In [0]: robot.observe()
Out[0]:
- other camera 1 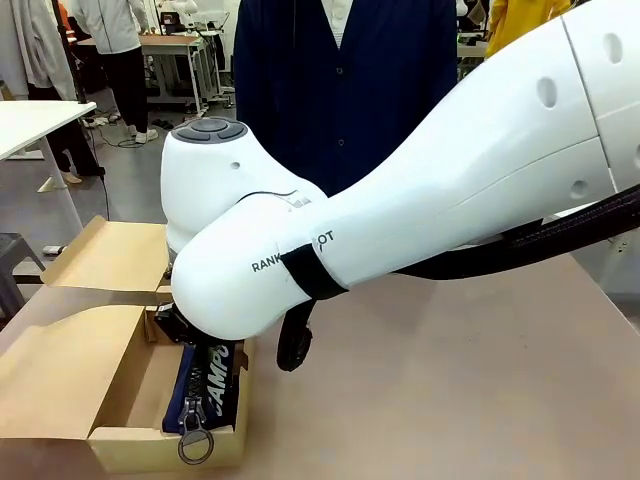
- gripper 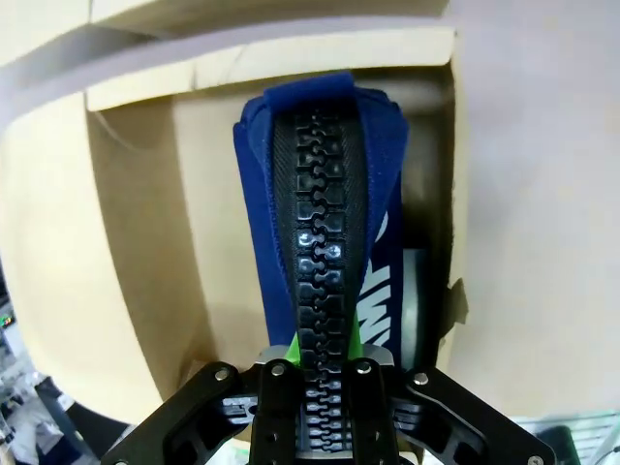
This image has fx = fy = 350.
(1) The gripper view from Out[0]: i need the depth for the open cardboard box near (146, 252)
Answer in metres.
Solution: about 0.222 meters
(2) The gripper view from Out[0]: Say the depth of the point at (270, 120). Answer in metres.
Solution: about 0.102 meters
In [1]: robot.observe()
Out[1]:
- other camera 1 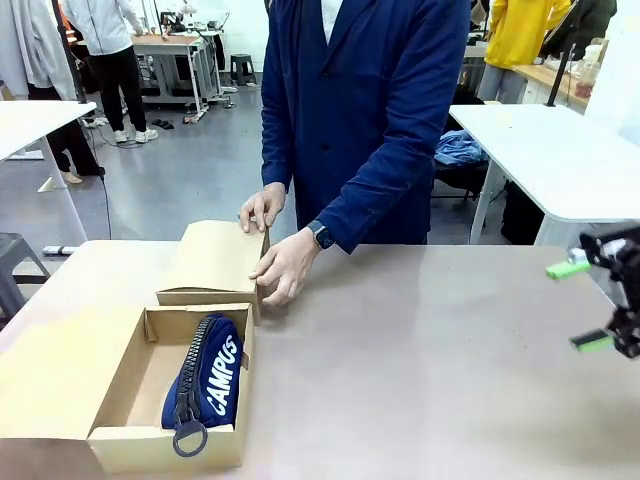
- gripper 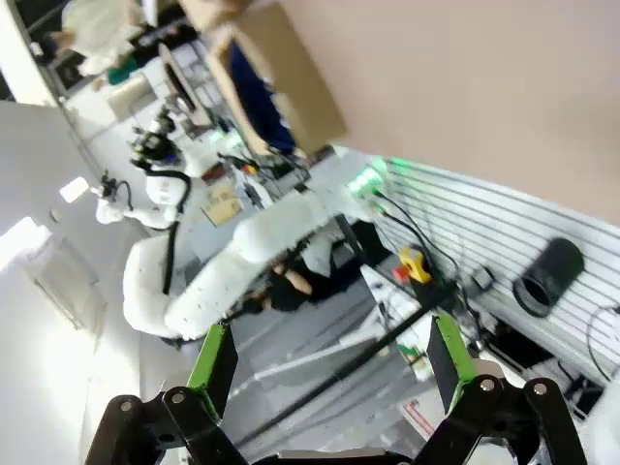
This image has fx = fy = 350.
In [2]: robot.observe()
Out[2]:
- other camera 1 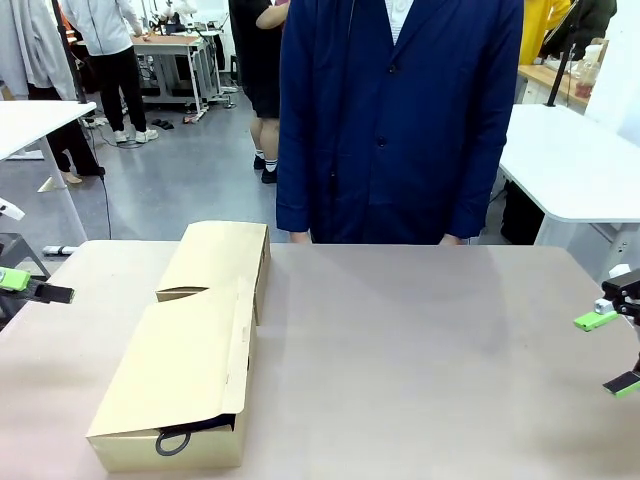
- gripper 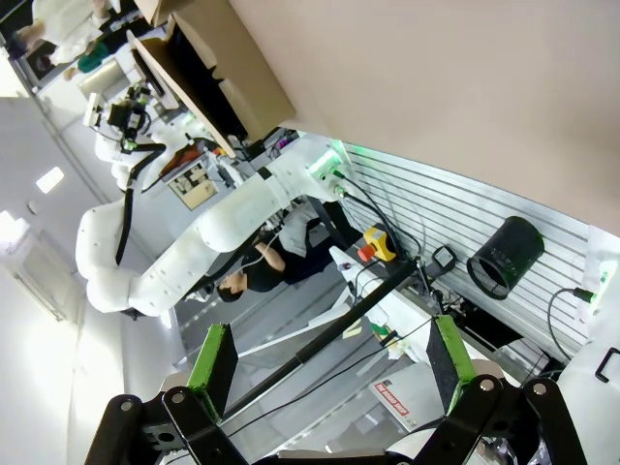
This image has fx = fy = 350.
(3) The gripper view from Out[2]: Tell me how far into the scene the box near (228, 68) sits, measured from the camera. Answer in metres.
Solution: about 0.473 meters
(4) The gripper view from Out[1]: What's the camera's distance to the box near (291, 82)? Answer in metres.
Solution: about 0.491 meters
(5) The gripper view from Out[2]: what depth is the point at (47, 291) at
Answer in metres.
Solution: about 2.270 meters
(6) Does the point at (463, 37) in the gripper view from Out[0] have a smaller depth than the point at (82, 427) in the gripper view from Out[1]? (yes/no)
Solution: yes
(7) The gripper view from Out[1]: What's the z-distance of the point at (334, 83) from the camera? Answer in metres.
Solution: about 0.486 meters
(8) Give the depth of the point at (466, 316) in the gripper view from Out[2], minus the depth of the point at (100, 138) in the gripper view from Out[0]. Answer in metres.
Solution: 0.647 meters
